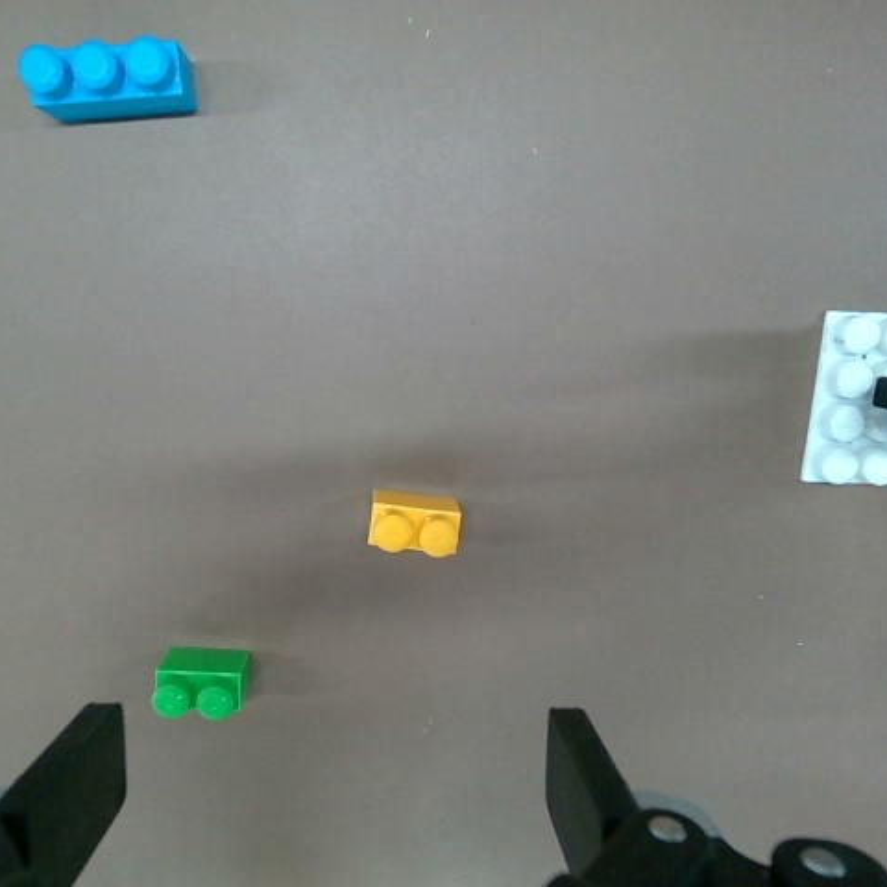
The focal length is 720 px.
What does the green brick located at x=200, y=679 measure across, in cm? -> I'd say 6.6 cm.
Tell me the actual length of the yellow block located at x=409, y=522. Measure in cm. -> around 5.9 cm
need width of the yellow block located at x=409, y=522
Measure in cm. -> Around 4.0 cm across.
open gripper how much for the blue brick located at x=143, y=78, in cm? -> I'd put it at 4.7 cm.
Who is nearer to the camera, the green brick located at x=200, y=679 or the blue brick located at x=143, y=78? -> Going with the blue brick.
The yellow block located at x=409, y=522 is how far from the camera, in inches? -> Roughly 19.4 in from the viewpoint.
